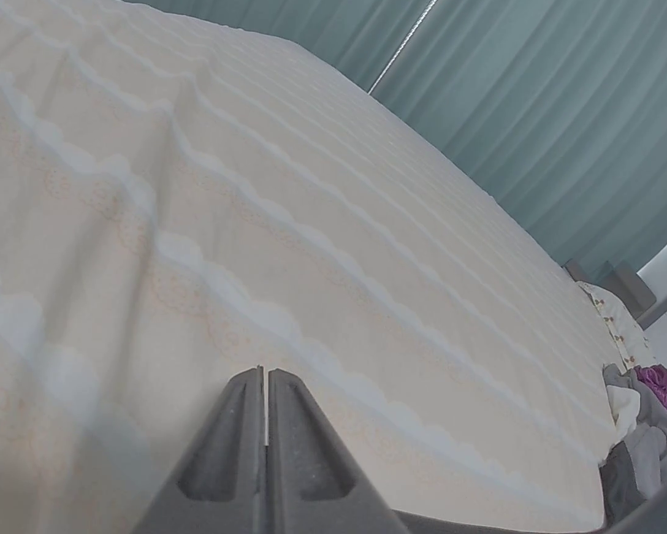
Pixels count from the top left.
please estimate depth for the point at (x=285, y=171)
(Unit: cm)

about 23.9 centimeters

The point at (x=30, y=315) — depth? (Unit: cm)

about 7.3 centimeters

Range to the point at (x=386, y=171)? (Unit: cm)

about 41.2 centimeters

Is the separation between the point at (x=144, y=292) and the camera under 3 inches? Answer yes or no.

no

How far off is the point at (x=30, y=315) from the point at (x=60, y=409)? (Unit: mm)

about 32 millimeters

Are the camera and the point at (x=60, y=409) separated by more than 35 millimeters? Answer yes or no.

yes

